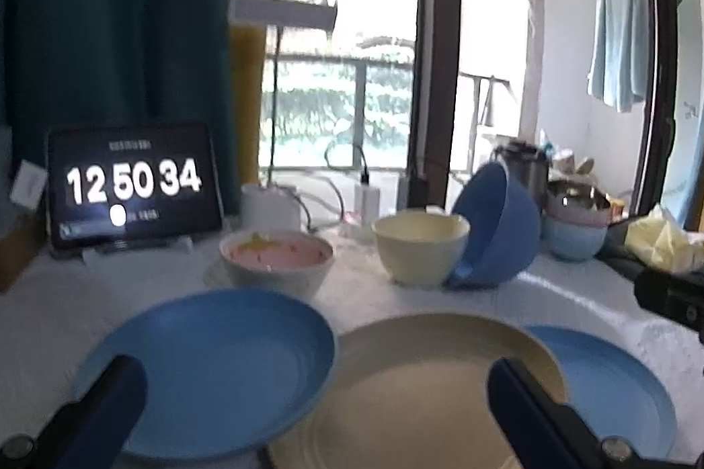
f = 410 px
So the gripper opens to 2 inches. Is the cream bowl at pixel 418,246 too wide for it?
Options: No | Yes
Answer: Yes
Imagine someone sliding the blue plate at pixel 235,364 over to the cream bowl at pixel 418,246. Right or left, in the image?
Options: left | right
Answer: right
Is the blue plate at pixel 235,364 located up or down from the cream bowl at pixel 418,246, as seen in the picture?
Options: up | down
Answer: down
